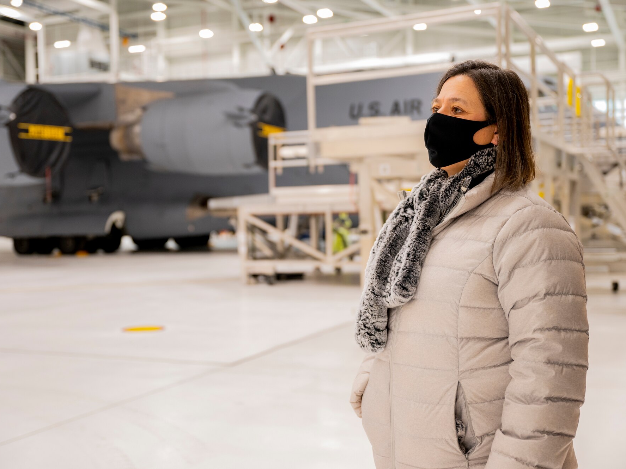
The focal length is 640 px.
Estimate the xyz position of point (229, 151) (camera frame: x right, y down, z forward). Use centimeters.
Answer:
(-172, -171, 1315)

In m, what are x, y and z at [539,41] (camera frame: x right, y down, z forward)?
(2.26, -1.92, 6.34)

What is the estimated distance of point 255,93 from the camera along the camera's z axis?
13088 millimetres

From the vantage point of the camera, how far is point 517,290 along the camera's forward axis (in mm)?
1320

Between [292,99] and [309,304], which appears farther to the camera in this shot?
[292,99]

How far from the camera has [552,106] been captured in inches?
495

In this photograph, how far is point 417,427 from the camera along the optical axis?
4.85ft

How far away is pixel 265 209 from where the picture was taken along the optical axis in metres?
10.1

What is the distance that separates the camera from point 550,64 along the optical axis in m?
17.8

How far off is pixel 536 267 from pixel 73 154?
16477mm

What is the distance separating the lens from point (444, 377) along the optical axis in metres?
1.44

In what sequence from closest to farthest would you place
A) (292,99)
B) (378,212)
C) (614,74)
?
1. (378,212)
2. (292,99)
3. (614,74)

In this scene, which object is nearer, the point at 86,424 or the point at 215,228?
the point at 86,424

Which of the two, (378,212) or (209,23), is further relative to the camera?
(209,23)

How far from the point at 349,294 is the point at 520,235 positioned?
785 cm

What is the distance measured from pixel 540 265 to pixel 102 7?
27.8 meters

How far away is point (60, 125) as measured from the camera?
13768 mm

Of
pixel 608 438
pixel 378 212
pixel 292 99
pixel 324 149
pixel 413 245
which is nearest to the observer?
pixel 413 245

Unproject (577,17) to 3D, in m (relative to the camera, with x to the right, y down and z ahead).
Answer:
(11.04, -9.07, 26.54)

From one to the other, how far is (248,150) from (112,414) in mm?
9649

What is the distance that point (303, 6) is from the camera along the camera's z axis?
24376mm

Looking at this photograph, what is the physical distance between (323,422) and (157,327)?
3.53 m

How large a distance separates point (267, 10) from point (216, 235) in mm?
11425
